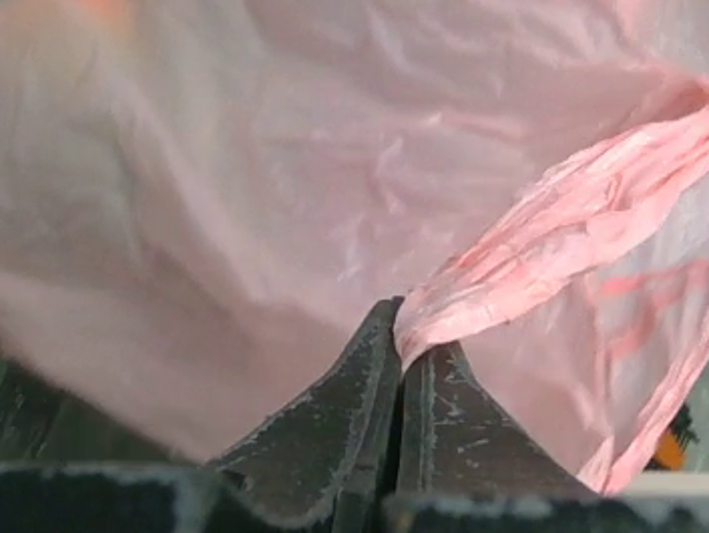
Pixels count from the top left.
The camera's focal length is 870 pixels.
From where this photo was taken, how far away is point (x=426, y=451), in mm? Around 84 millimeters.
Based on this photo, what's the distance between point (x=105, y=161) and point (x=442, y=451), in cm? About 23.7 centimeters, straight-line.
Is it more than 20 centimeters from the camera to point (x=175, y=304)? Yes.
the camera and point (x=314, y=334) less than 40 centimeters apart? Yes.
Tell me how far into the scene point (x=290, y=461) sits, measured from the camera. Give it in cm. I'd say 8.1 centimeters.
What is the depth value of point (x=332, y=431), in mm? Point (x=332, y=431) sits about 90 millimeters away.
